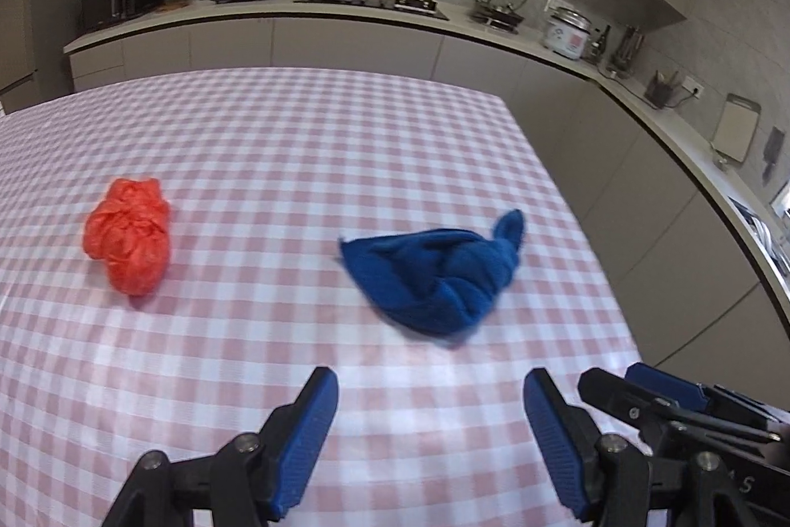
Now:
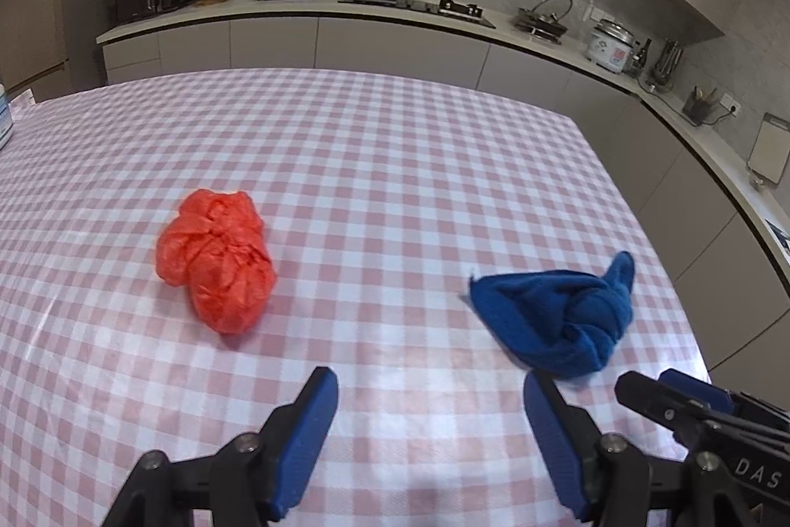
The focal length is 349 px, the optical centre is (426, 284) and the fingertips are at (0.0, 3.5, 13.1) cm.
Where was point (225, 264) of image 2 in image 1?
[128, 235]
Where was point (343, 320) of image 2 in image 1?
[226, 281]
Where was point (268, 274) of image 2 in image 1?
[161, 243]
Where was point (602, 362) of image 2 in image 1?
[472, 316]
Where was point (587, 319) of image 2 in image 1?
[454, 272]
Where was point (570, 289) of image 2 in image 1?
[441, 245]
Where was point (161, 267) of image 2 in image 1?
[85, 243]
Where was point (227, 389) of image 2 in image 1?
[128, 342]
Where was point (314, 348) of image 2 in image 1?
[199, 306]
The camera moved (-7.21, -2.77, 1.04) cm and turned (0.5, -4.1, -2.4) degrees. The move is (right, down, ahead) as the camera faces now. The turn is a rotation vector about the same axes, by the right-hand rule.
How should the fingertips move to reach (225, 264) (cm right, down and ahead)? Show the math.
In image 1: (128, 235)
Lens distortion: too large to triangulate
Estimated depth: about 17.2 cm
Right of the camera: about -11.2 cm
Down from the camera: about -1.1 cm
From the fingertips = (right, down, depth) - fingertips = (-11.2, -1.1, 17.2) - (0.0, 3.5, 13.1) = (-11.2, -4.6, 4.1) cm
Between the fingers? no
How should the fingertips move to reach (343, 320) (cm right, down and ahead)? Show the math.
In image 1: (226, 281)
Lens distortion: too large to triangulate
Estimated depth: about 21.5 cm
Right of the camera = (x - centre x) * depth / focal length = (343 - 426) * 21.5 / 349 = -5.1 cm
Down from the camera = (y - centre y) * depth / focal length = (320 - 284) * 21.5 / 349 = 2.2 cm
From the fingertips = (right, down, depth) - fingertips = (-5.1, 2.2, 21.5) - (0.0, 3.5, 13.1) = (-5.1, -1.3, 8.4) cm
Between the fingers? no
